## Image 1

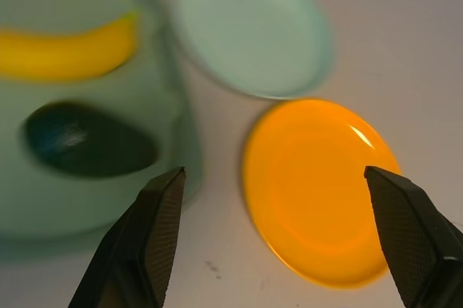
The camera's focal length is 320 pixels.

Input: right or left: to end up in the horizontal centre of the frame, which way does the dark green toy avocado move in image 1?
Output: right
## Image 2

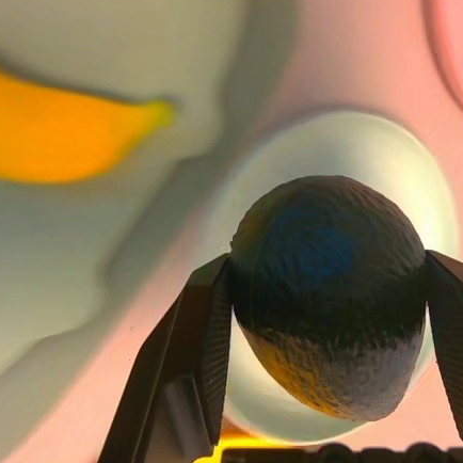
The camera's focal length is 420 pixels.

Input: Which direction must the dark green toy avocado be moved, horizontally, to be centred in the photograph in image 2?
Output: left
